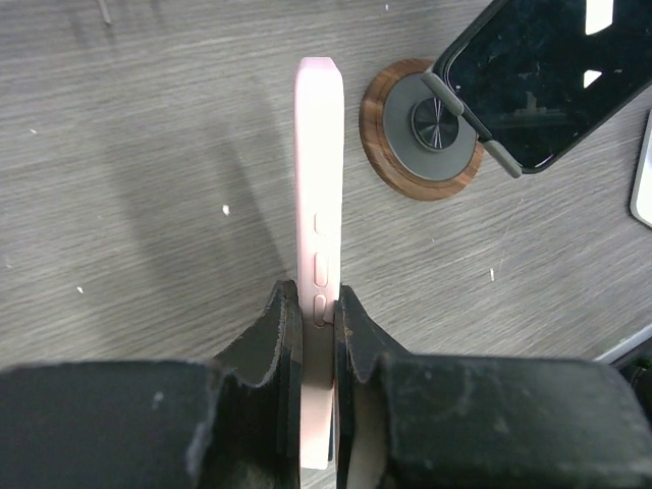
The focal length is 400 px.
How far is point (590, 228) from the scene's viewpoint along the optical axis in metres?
0.32

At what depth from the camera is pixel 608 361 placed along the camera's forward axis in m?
0.32

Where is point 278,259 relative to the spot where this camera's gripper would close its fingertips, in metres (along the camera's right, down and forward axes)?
(-0.024, -0.011, 0.076)

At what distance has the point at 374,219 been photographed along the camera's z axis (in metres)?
0.25

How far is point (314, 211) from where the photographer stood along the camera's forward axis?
0.10 m

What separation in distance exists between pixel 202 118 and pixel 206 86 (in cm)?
1.9

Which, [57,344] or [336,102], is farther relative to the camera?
[57,344]

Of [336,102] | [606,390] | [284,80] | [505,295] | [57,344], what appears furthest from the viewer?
[505,295]

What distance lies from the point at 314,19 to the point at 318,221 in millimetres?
192

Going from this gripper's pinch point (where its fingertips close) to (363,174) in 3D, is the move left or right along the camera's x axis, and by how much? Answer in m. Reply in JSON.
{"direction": "right", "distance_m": 0.026}

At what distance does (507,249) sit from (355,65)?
6.48 inches

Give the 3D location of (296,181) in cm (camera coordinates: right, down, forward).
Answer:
(-0.7, -1.6, 10.0)

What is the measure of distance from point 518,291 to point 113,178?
0.27 metres

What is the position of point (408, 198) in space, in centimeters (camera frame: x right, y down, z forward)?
(5.2, -3.1, 25.9)

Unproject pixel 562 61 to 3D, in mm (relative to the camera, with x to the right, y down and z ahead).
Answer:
(104, -82, 175)

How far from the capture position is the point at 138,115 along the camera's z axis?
20.4 cm

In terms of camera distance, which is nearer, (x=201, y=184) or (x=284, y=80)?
(x=201, y=184)

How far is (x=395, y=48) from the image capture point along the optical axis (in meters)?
0.26

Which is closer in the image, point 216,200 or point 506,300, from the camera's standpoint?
point 216,200

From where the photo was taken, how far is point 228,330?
21.4cm

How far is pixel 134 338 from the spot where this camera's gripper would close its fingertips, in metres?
0.11

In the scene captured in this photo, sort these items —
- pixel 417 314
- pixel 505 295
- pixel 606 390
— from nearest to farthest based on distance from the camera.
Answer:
pixel 606 390
pixel 417 314
pixel 505 295

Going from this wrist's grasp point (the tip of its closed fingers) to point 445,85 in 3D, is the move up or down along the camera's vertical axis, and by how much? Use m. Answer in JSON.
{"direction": "up", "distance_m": 0.092}

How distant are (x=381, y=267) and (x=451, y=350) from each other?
7.6 cm

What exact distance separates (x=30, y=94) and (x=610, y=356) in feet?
1.38

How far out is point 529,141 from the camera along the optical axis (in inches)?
7.43

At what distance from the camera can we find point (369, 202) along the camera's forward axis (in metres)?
0.25
